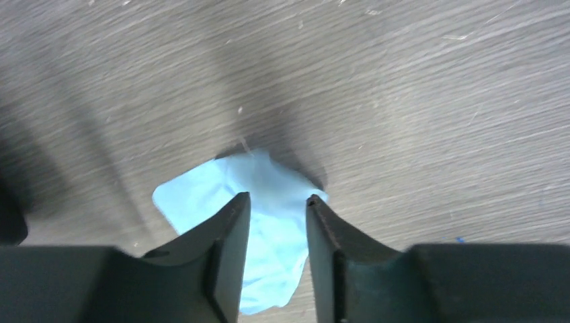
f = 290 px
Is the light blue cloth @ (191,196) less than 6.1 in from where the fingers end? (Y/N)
Y
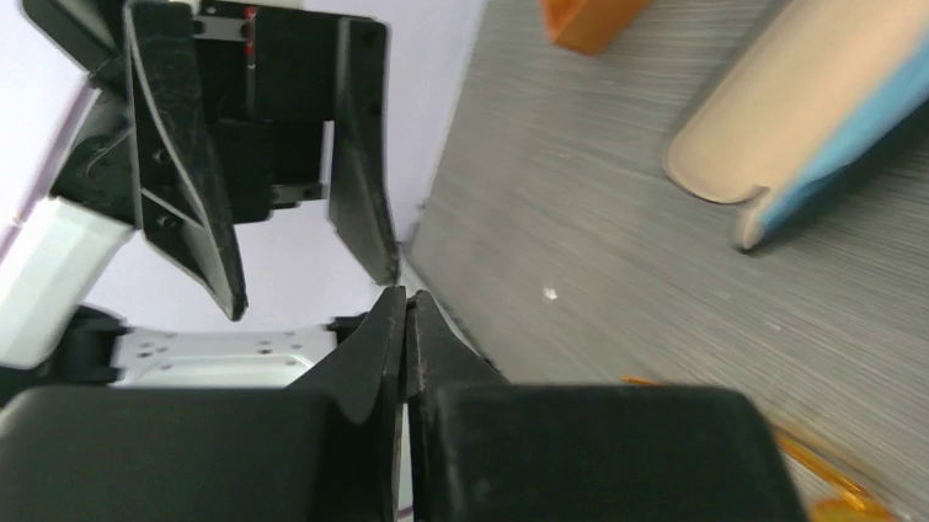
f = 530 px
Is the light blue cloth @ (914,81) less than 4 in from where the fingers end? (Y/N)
N
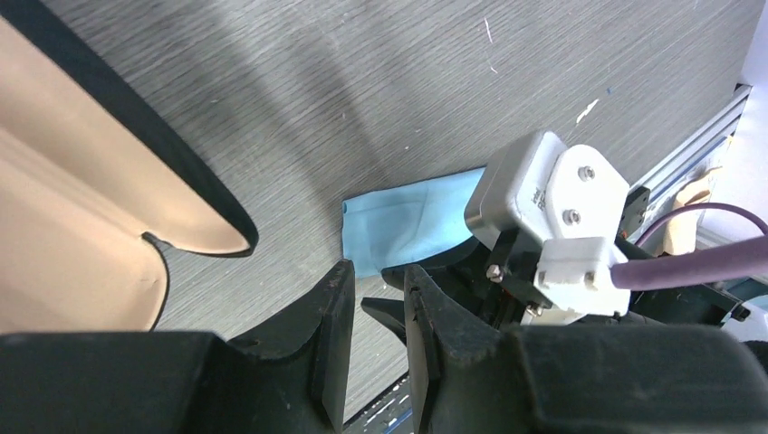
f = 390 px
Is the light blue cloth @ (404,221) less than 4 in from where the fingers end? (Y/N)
N
